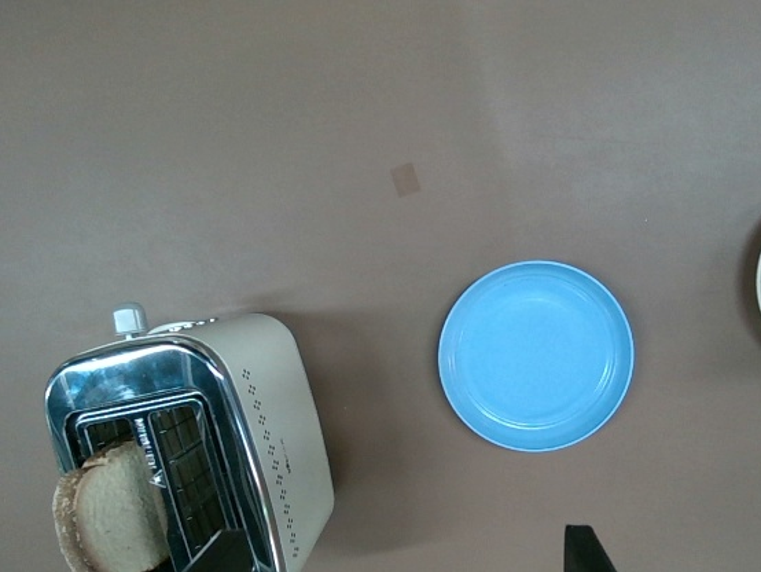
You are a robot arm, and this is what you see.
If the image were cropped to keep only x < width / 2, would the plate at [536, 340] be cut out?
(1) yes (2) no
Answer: (1) yes
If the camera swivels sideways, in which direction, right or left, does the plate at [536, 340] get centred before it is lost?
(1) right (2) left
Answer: (1) right
